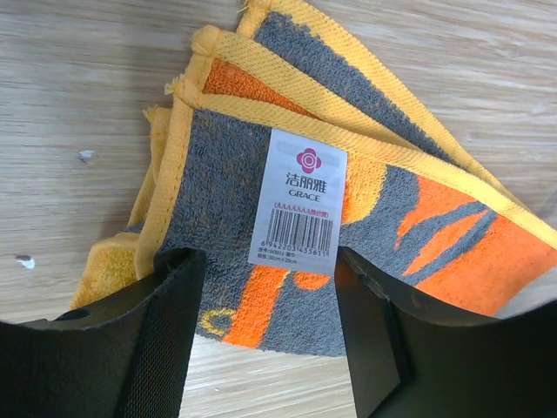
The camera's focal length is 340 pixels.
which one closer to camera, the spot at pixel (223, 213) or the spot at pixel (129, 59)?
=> spot at pixel (129, 59)
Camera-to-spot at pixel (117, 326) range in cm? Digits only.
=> 6.7
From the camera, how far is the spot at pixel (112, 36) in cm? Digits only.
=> 10.4
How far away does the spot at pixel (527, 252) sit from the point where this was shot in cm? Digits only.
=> 21.9
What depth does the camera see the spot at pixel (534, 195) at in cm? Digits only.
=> 21.1
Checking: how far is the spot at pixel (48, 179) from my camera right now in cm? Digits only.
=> 11.9
